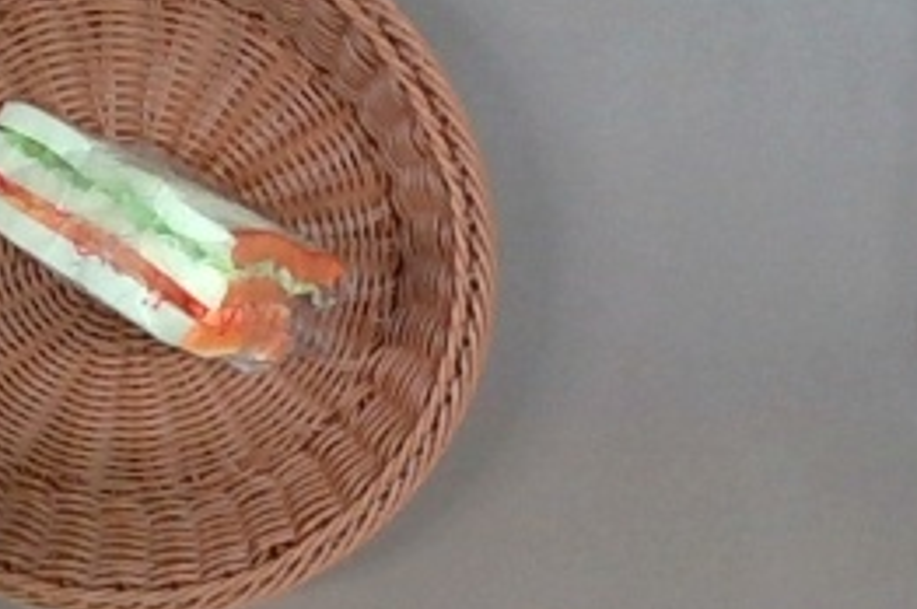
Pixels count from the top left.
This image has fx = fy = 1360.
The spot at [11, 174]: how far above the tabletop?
52 millimetres
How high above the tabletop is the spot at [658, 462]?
0 millimetres
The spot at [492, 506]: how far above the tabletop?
0 millimetres
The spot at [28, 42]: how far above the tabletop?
15 millimetres
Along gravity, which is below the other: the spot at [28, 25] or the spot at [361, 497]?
the spot at [28, 25]
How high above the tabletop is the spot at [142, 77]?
16 millimetres
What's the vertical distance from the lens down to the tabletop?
580 millimetres
